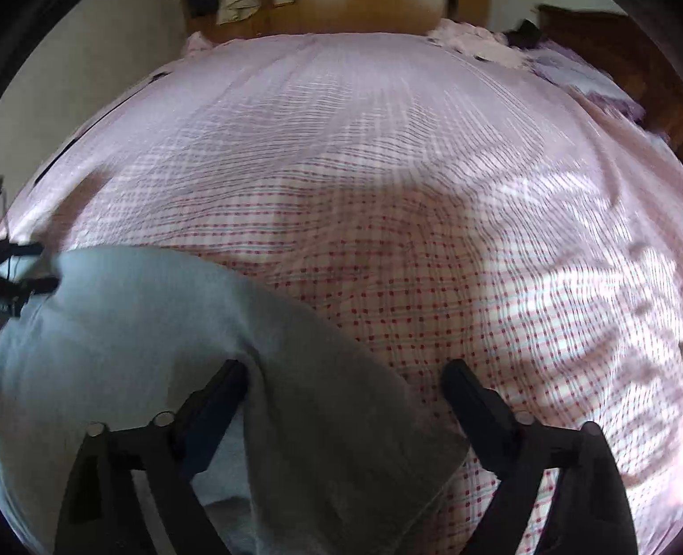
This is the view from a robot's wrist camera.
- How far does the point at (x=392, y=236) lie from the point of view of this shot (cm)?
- About 13.1 cm
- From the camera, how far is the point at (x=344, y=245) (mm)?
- About 129 mm
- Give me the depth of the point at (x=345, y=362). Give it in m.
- About 0.095 m
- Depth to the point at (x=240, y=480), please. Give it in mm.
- About 75 mm
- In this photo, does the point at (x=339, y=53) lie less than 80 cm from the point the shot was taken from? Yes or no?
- Yes
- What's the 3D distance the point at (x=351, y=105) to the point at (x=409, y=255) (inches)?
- About 7.2 in
